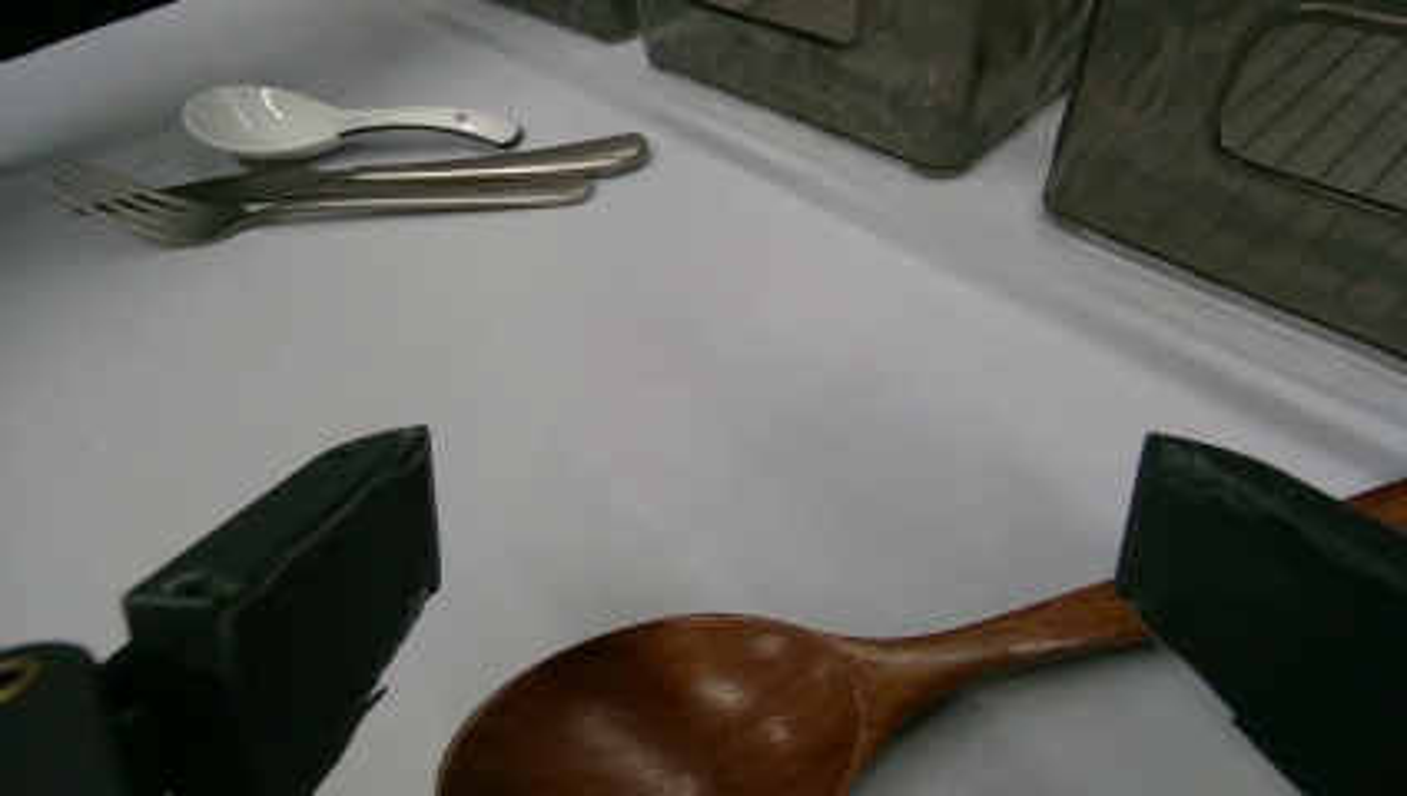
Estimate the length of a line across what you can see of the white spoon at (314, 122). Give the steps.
Actual span: about 12.8 cm
Opposite edges: (184, 122), (509, 122)
Span in pixels = 509 - 184 = 325 px
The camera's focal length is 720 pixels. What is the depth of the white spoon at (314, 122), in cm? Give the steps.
Depth = focal length * actual span / span in pixels = 720 * 12.8 / 325 = 28.4 cm
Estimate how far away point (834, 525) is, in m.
0.144
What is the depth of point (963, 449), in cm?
15.1
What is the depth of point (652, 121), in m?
0.259
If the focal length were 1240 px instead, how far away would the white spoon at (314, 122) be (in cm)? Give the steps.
Depth = focal length * actual span / span in pixels = 1240 * 12.8 / 325 = 48.8 cm
